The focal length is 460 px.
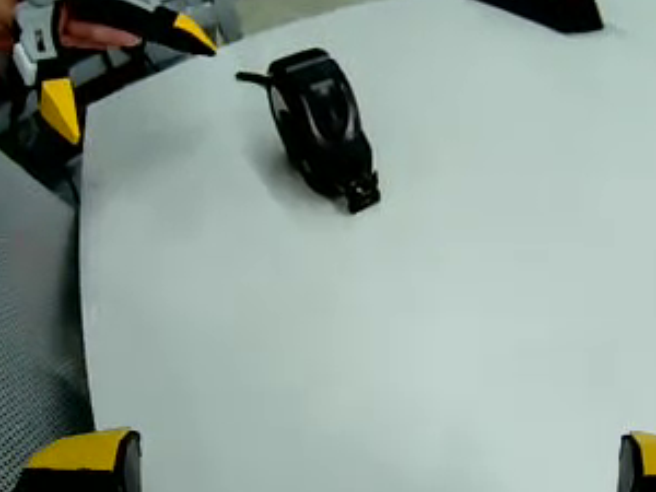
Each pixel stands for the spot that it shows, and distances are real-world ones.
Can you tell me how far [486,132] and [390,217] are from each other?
0.11 m

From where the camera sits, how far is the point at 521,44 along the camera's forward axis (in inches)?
16.42

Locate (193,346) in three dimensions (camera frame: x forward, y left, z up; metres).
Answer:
(0.236, 0.072, -0.054)

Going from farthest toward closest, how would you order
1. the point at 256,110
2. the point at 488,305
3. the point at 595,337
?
the point at 256,110, the point at 488,305, the point at 595,337

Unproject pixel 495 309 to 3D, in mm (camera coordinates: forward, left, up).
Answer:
(217, -82, -33)

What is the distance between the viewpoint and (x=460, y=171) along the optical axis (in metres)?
0.29

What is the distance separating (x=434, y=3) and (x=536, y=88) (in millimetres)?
289

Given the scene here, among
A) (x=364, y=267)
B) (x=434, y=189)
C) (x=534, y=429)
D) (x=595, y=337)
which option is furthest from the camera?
(x=434, y=189)

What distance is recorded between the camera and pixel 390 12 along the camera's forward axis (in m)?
0.55

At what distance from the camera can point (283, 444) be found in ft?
0.63

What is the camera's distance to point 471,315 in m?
0.22

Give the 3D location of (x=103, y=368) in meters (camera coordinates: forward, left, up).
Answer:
(0.237, 0.129, -0.071)

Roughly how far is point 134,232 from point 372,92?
231 millimetres

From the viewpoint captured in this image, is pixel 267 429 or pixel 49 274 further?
pixel 49 274

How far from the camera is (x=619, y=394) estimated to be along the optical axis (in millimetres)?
170

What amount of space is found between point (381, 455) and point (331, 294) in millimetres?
92

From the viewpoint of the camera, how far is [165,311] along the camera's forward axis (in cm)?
25.7

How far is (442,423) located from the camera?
0.18 metres

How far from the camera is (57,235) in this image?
1.105 ft

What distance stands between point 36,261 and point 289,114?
0.714ft

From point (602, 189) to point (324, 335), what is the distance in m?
0.19

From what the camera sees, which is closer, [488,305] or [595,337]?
[595,337]

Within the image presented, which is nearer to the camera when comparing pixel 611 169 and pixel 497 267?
pixel 497 267
